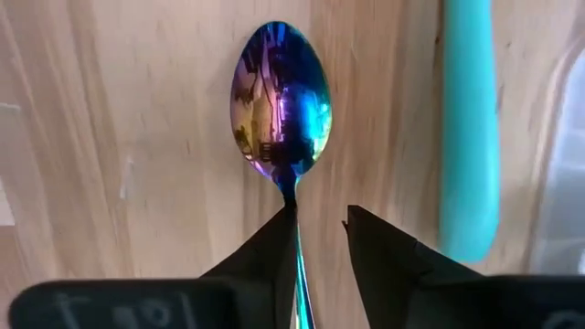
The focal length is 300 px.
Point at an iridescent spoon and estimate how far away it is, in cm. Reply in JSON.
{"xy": [281, 100], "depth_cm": 9.9}
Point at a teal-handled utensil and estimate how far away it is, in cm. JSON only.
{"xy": [468, 128], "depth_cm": 10.4}
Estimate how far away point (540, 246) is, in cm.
12.6
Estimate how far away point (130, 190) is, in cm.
12.5
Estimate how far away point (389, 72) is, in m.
0.110
